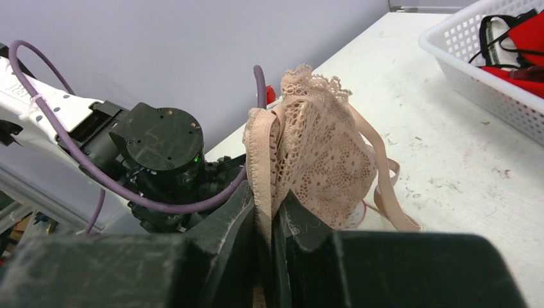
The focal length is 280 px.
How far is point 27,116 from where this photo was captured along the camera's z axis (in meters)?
0.295

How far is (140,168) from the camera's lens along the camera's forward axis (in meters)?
0.203

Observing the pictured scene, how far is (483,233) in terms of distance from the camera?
0.317 meters

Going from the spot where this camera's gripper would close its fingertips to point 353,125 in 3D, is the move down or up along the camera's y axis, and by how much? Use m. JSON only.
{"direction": "up", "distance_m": 0.033}

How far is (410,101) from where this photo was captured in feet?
1.696

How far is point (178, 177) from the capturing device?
0.701ft

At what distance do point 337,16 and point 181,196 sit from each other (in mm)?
725

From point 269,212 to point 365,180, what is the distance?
8.1 centimetres

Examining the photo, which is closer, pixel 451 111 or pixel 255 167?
pixel 255 167

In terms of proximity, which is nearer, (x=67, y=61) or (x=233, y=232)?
(x=233, y=232)

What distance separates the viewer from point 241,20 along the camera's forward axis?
0.667 metres

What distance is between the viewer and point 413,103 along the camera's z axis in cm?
50.8

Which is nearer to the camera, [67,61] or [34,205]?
[67,61]

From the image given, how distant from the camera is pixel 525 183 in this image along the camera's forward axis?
33.2 cm

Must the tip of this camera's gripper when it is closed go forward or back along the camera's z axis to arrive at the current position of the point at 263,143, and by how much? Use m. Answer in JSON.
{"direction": "back", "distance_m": 0.046}

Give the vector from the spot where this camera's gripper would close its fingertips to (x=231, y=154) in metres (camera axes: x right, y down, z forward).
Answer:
(-0.090, -0.017, 0.525)

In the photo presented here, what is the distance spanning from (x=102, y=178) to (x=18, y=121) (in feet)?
0.568

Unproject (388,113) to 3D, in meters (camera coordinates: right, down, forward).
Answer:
(0.222, -0.075, 0.521)

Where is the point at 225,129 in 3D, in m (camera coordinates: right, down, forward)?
(-0.122, -0.067, 0.768)

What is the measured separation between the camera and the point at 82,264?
0.032m

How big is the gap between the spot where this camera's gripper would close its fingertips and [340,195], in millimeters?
43

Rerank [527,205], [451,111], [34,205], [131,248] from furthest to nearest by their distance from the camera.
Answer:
[34,205], [451,111], [527,205], [131,248]

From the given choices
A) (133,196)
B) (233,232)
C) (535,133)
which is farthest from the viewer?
(535,133)

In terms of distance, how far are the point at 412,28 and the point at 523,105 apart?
0.447 m

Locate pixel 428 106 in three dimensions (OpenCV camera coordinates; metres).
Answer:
(0.278, -0.082, 0.486)

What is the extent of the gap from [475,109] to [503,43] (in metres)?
0.099

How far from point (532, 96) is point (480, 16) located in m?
0.237
